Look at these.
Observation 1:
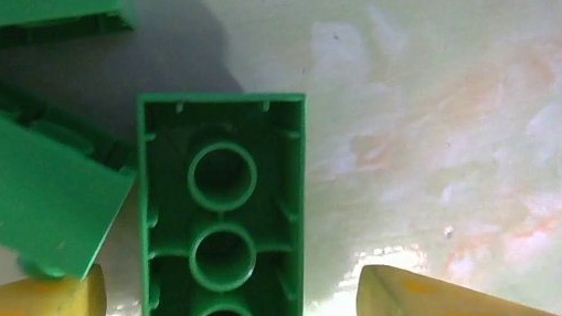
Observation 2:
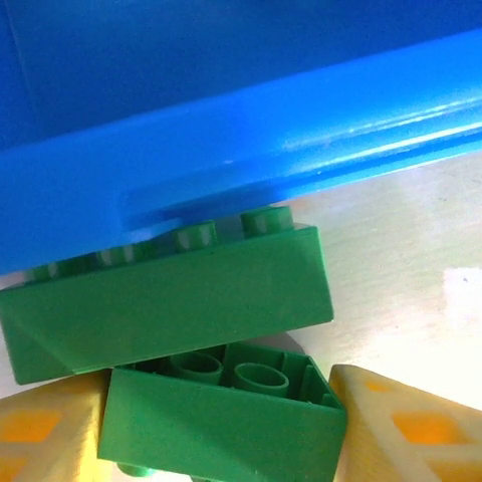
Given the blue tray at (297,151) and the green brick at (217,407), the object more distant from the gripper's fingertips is the blue tray.
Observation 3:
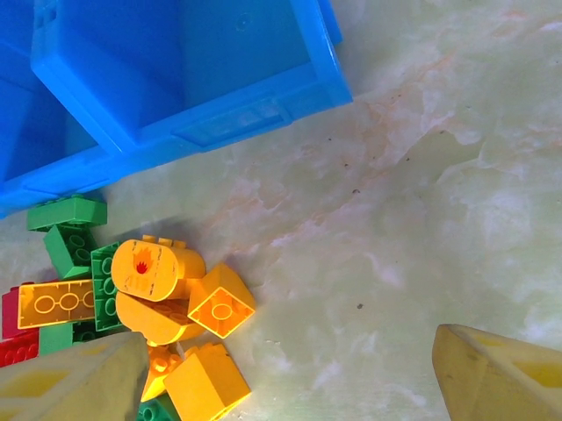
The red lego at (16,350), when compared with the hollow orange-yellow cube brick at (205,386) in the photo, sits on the left.
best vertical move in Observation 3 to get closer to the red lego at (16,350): down
